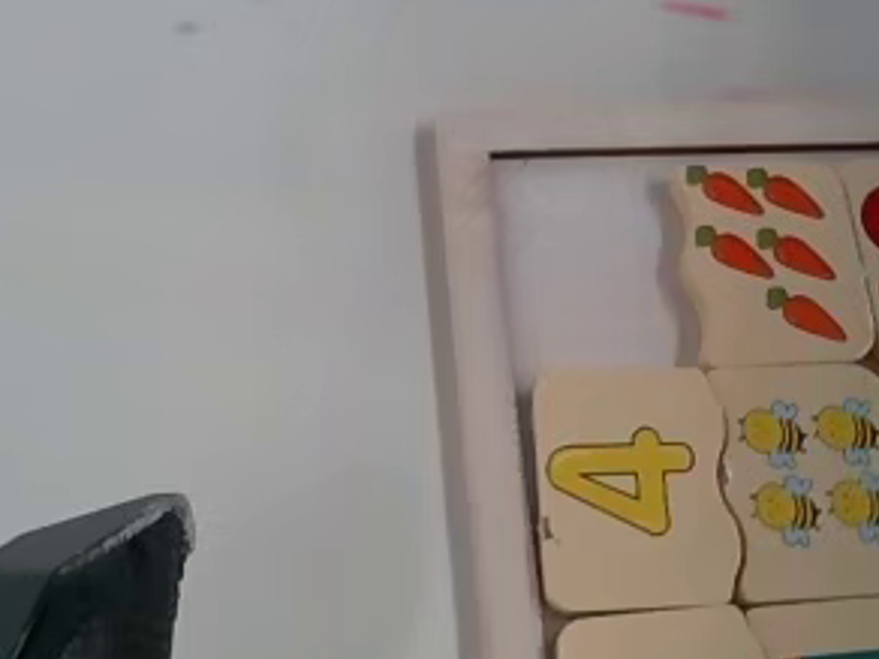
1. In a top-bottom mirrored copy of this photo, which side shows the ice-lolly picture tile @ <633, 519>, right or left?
right
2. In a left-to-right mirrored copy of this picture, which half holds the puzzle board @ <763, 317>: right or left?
left
